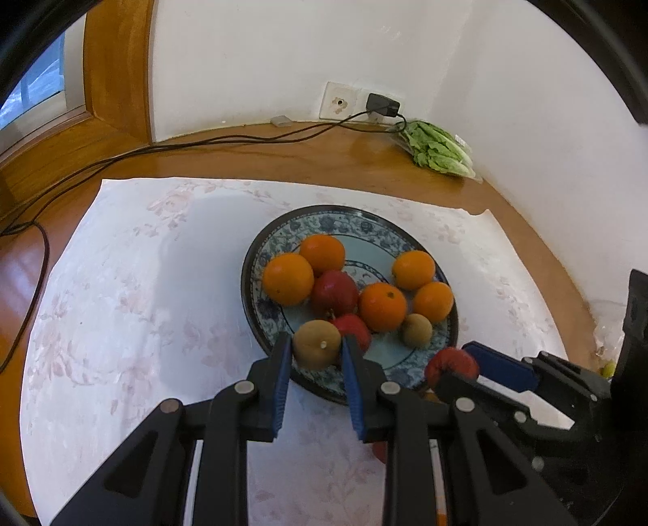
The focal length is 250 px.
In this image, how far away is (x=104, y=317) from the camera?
0.131m

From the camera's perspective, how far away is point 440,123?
593 mm

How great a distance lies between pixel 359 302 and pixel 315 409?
3.01 inches

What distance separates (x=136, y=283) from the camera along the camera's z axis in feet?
0.507

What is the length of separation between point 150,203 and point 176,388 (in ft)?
0.614

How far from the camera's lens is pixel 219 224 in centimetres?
21.2

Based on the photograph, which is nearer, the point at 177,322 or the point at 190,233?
the point at 177,322

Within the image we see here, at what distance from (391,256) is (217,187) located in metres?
0.198

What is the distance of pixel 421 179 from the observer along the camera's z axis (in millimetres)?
393

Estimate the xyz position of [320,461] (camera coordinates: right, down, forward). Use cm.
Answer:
(0.4, 11.1, 11.9)

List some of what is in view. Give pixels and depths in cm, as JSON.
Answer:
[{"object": "brown kiwi", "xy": [317, 344], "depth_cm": 11.2}, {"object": "charger", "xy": [383, 104], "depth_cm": 43.3}, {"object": "blue-patterned plate", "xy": [292, 226], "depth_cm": 20.6}]

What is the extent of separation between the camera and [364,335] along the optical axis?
0.142 meters

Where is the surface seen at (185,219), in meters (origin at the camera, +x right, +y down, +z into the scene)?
(-0.120, -0.053, 0.205)

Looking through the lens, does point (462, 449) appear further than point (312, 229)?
No

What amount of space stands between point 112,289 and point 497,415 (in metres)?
0.255

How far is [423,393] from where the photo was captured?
0.141m

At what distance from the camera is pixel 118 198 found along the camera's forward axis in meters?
0.202

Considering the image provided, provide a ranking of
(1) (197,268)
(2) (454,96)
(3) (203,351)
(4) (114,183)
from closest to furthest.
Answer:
(3) (203,351), (1) (197,268), (4) (114,183), (2) (454,96)
